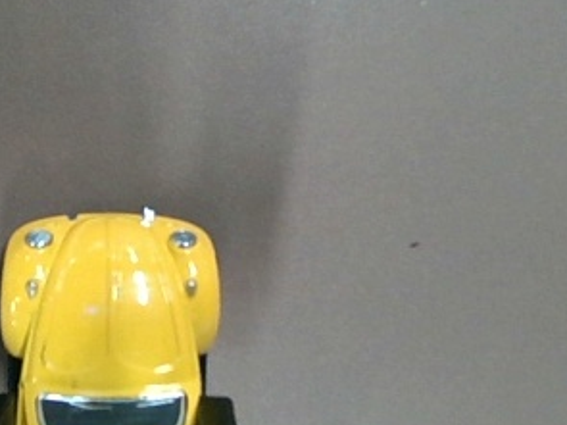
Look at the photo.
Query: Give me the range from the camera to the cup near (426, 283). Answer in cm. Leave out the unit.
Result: not found
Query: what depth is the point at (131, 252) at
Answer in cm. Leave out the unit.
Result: 14.3
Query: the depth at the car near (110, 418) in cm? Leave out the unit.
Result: 13.6
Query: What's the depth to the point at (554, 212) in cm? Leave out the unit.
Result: 19.3
